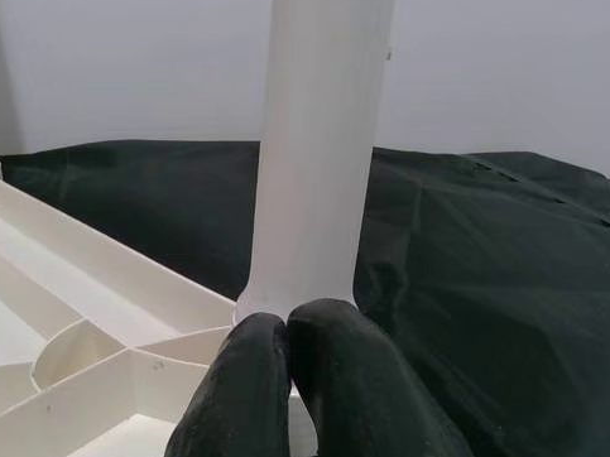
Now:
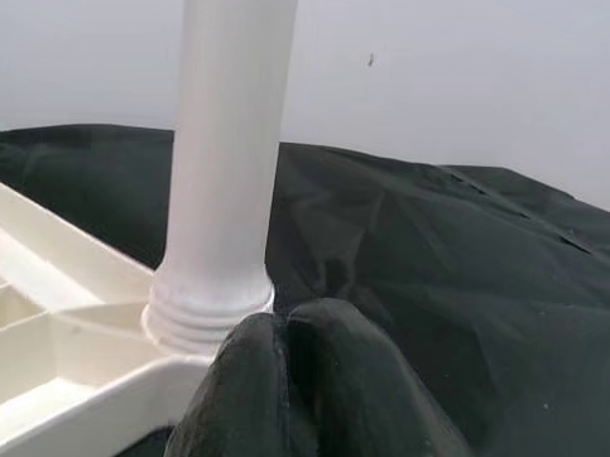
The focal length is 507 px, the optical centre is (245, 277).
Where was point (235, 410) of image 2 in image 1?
on the gripper
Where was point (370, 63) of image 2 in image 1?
[391, 60]
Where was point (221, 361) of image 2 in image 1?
on the gripper
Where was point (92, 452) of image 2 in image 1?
out of view
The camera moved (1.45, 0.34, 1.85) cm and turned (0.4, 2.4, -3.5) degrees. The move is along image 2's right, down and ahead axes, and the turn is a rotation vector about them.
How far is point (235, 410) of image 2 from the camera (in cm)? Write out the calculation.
In image 1: it moves with the camera, so can't triangulate
Estimated depth ≈ 6.4 cm
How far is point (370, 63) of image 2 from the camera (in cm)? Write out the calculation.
In image 1: (391, 60)
Lens distortion: small
With the camera's turn undone = (391, 60) rotated by (-0.4, -2.4, 3.5) degrees = (381, 75)
Parallax in y = 75 - 63 = 12 px
Pixels from centre = 75 - 277 = -202 px
Depth = (focal length * move down - pixels from centre * move ahead) / parallax = (507 * 0.34 - (-202) * 1.85) / 12 = (172.38 - (-373.7)) / 12 = 546.08 / 12 = 45.5 cm
